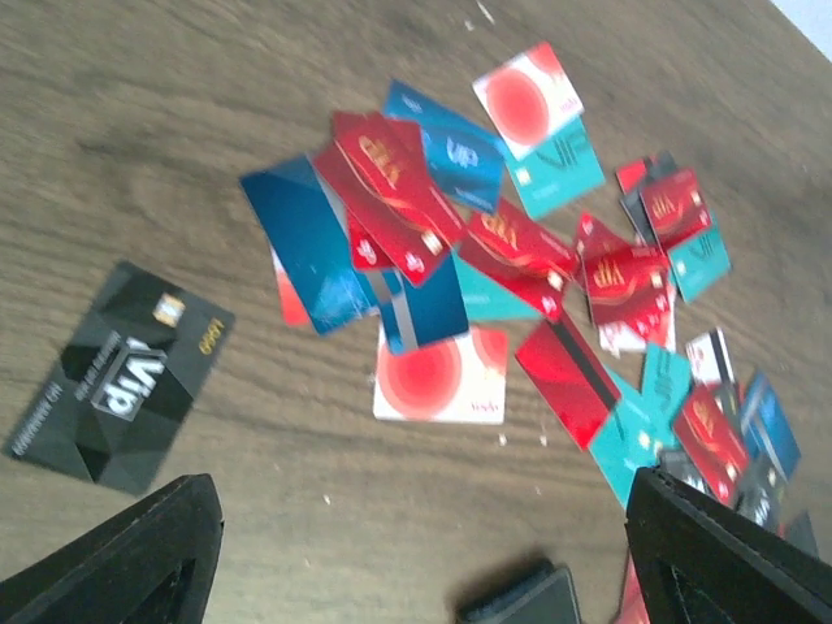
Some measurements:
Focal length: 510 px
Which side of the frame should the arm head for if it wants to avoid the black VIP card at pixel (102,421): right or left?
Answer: right
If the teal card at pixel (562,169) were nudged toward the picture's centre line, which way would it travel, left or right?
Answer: left
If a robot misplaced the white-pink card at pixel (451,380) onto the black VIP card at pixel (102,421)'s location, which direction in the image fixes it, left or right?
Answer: right
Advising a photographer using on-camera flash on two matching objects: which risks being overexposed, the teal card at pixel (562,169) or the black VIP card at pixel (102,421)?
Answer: the black VIP card
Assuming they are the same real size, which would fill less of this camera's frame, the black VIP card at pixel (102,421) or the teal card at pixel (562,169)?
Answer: the teal card
